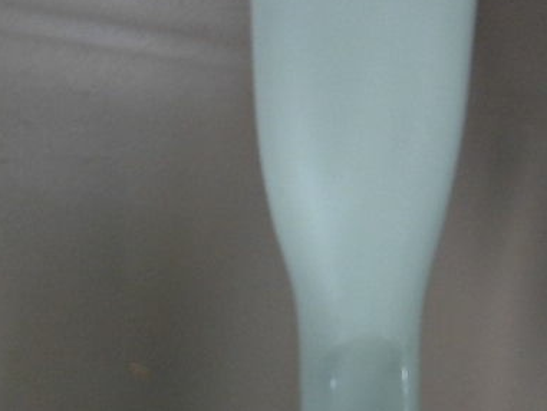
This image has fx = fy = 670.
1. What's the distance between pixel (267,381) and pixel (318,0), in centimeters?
20.3 cm
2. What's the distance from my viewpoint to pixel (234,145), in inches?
10.8 in
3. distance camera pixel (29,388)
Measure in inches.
12.8 in
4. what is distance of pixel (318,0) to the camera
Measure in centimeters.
14.7 cm
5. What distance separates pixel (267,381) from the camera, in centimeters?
30.6 cm
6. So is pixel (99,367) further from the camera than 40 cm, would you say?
nope
